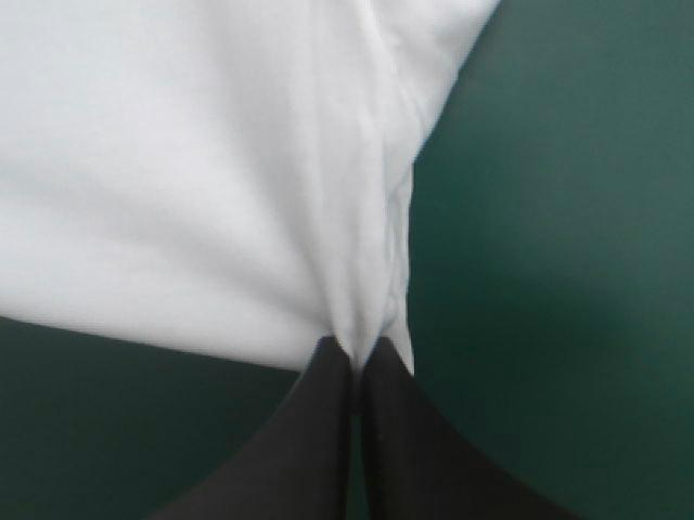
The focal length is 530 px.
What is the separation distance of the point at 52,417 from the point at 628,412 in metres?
0.167

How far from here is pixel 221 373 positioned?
0.155 meters

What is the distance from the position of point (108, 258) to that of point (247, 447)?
3.62 inches

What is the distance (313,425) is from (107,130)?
103mm

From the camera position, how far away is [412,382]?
0.096m

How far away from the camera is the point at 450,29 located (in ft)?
0.418

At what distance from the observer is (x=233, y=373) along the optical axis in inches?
6.10

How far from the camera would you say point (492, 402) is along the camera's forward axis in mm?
145

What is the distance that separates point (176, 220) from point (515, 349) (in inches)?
3.78

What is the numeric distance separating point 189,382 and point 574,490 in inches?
4.35

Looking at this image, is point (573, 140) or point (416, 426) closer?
point (416, 426)

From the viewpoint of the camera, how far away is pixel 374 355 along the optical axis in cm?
10.7

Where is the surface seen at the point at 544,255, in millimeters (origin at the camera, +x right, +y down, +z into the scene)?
(51, 5, 137)

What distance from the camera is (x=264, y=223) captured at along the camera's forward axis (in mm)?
140

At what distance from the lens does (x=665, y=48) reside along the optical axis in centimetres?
12.7

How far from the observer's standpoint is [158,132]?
0.471ft

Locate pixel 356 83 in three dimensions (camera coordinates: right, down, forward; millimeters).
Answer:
(3, -36, 130)

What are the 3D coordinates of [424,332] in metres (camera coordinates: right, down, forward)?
(0.021, 0.026, 0.145)

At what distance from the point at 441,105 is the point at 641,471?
108 mm

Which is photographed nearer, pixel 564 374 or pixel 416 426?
pixel 416 426

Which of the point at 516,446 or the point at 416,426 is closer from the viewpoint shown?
the point at 416,426
